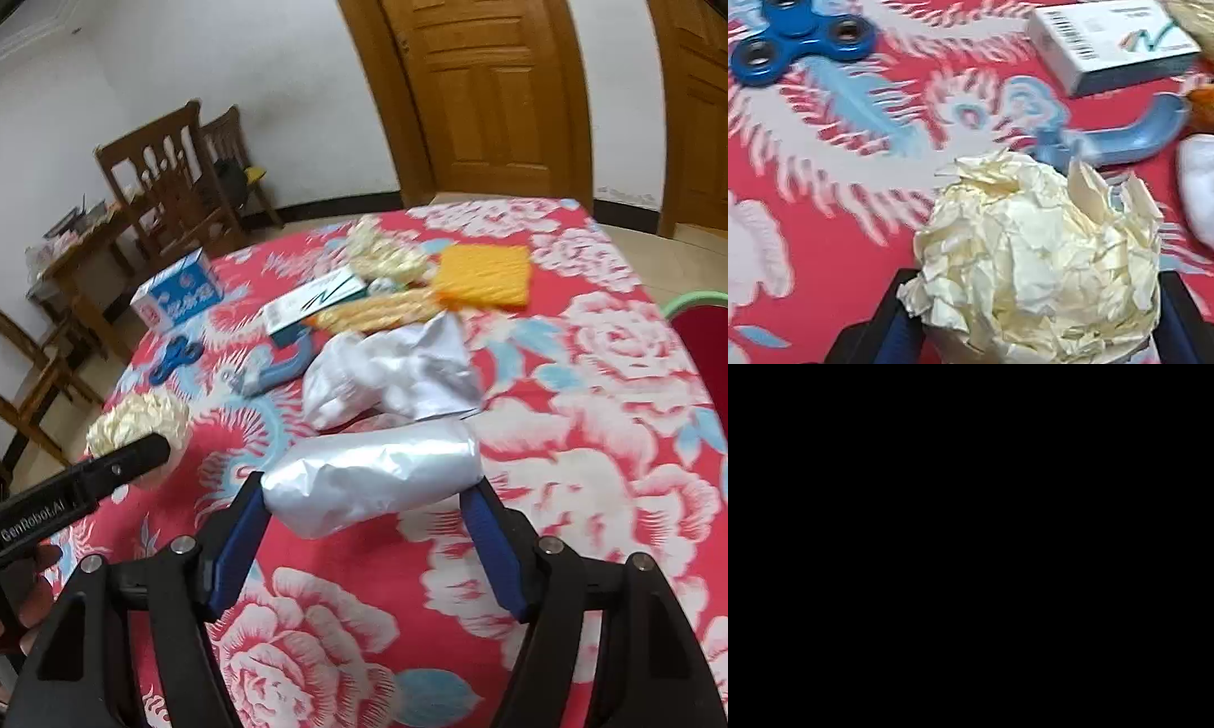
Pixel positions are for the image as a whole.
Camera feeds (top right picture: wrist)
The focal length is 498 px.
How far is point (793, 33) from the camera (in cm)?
20.4
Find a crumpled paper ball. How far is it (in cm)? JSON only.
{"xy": [1037, 273], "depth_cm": 9.2}
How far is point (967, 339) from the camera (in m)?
0.09
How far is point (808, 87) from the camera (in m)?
0.20
